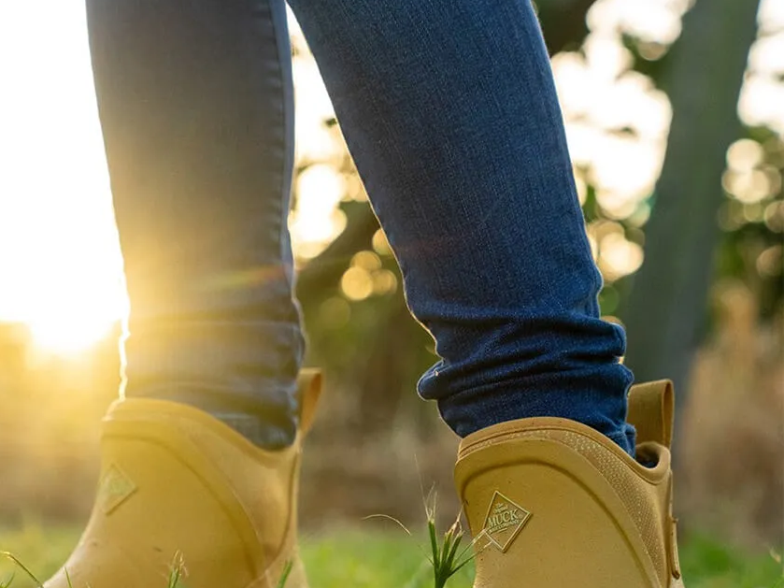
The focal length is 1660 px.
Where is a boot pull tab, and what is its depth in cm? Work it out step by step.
Pixel: (652, 411)
Endpoints: (649, 381), (655, 443)
Size in the image = sqrt((655 - 649)**2 + (443 - 381)**2) = 62 px
True size ~ 3.9 cm
Depth = focal length * true size / size in the image = 1660 * 3.9 / 62 = 104.4 cm
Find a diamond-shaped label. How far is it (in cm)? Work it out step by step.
Pixel: (504, 521)
Endpoints: (498, 549), (507, 498)
Size in the image = sqrt((507 - 498)**2 + (549 - 498)**2) = 52 px
True size ~ 3.0 cm
Depth = focal length * true size / size in the image = 1660 * 3.0 / 52 = 95.8 cm
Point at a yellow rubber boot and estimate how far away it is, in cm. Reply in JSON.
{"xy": [156, 532], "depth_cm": 108.4}
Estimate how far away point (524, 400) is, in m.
0.95
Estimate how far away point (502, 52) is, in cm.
92.9
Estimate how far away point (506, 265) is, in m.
0.93
